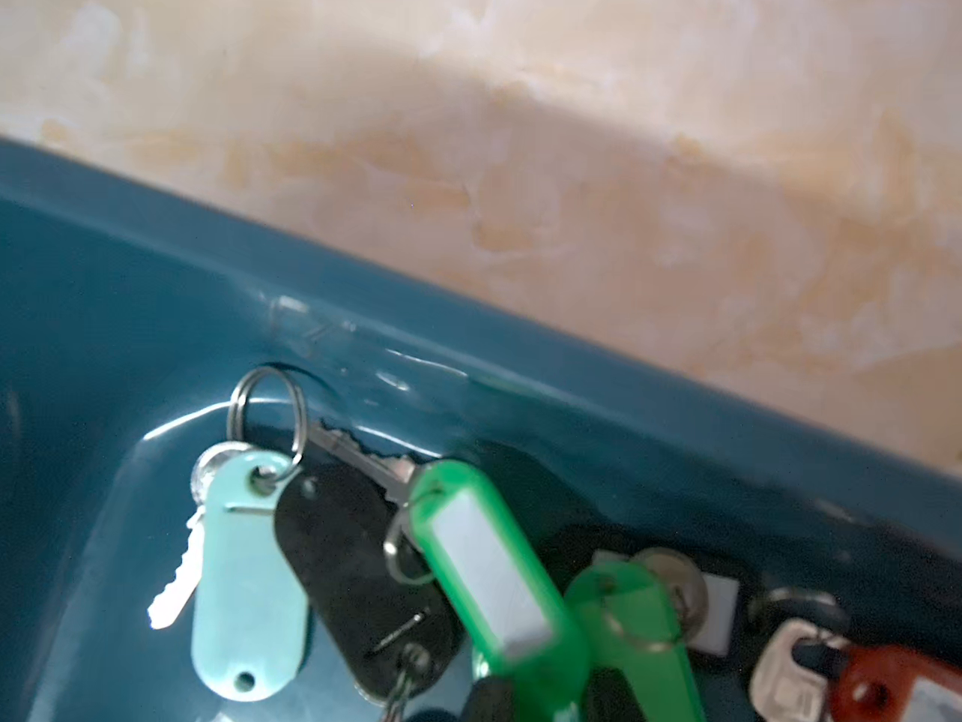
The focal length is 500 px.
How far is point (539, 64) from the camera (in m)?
0.116
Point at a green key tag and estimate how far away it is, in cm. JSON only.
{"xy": [616, 597], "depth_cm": 9.6}
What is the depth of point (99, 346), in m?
0.101
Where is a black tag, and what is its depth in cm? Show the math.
Position in the image: (332, 513)
Opposite edges: (304, 473), (428, 686)
Span in pixels = sqrt((428 - 304)^2 + (686 - 473)^2) = 246 px
Real span ≈ 4.8 cm
Depth = focal length * real span / span in pixels = 500 * 4.8 / 246 = 9.8 cm
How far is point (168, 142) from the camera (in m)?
0.120
